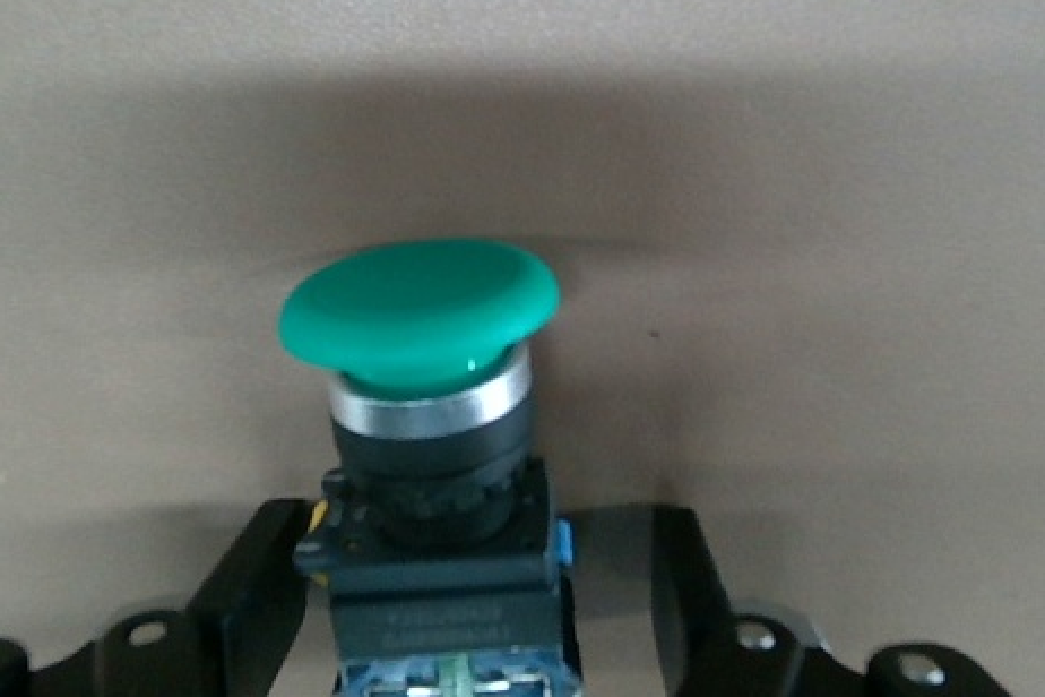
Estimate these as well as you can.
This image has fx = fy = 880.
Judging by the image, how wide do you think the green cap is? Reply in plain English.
To grasp the green cap, the gripper must open about 35 millimetres.
